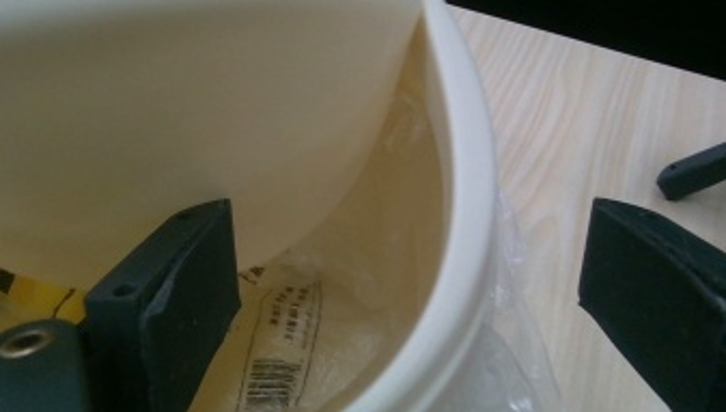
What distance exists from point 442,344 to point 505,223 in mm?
194

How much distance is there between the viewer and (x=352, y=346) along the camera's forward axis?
21.7 centimetres

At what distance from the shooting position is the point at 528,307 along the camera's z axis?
0.767 ft

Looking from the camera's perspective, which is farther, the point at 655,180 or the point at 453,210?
the point at 655,180

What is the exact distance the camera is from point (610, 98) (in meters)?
0.34

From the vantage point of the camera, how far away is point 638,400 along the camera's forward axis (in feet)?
0.68

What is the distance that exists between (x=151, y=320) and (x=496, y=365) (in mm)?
185

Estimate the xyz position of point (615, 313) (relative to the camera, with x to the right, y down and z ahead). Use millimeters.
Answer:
(46, 20, 85)

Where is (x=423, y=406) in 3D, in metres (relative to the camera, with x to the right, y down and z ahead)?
(0.011, 0.037, 0.086)

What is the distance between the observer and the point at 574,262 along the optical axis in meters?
0.25

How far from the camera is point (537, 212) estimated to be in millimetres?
270

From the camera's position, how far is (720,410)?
2.55 inches

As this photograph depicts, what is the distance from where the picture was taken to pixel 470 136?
96 mm

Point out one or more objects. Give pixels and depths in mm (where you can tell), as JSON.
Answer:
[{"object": "domed cream lid", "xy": [143, 76]}, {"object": "clear packet", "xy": [283, 352]}, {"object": "cream bowl", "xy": [459, 197], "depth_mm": 91}]

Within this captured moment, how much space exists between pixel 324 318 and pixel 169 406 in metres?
0.16

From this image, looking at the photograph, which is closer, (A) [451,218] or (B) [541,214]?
(A) [451,218]

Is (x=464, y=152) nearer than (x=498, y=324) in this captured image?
Yes

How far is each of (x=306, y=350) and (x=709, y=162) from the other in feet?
0.78
